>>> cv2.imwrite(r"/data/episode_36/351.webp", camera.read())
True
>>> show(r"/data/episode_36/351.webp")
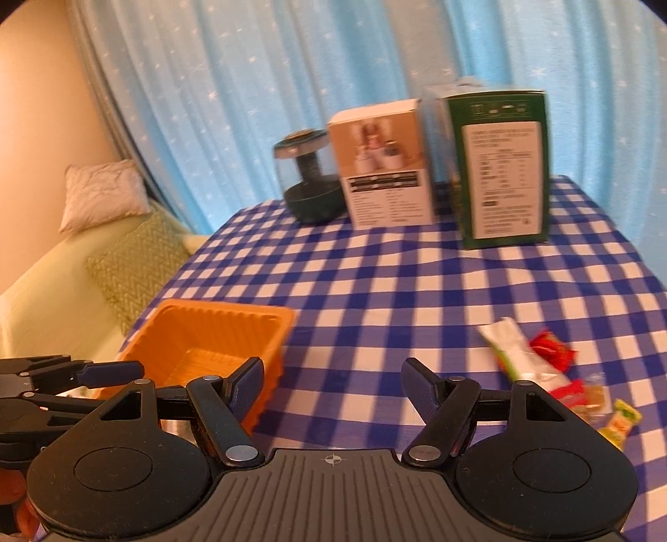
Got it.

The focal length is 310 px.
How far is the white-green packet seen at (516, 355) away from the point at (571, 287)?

That's roughly 0.134 m.

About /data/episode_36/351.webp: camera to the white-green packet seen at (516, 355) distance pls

Looks like 0.229 m.

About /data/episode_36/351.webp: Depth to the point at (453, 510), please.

0.038 m, roughly.

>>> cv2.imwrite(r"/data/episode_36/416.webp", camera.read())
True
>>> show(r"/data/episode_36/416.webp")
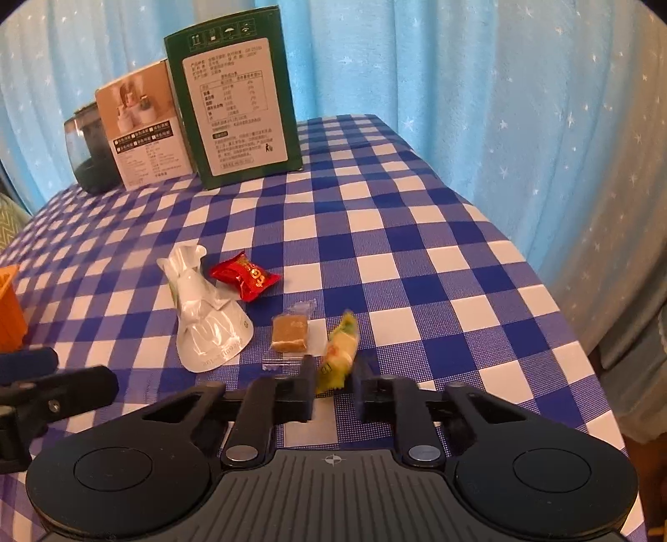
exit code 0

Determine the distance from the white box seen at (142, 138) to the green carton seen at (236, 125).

Close to 0.182 m.

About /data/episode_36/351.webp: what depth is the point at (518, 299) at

Close to 0.295 m.

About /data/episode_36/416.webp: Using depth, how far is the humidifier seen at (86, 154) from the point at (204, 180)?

It comes to 0.336 m.

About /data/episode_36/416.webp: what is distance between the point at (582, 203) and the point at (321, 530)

0.918 m or so.

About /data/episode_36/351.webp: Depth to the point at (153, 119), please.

About 1.032 m from the camera.

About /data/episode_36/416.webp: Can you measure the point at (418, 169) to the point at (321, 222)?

Roughly 0.146 m.

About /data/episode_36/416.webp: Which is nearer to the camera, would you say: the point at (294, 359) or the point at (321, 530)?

That would be the point at (321, 530).

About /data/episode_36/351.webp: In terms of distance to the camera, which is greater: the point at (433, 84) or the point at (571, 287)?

The point at (433, 84) is the more distant one.

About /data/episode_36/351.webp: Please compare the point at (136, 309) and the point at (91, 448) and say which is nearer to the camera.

The point at (91, 448) is closest.

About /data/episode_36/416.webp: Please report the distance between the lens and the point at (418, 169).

Looks like 0.328 m.

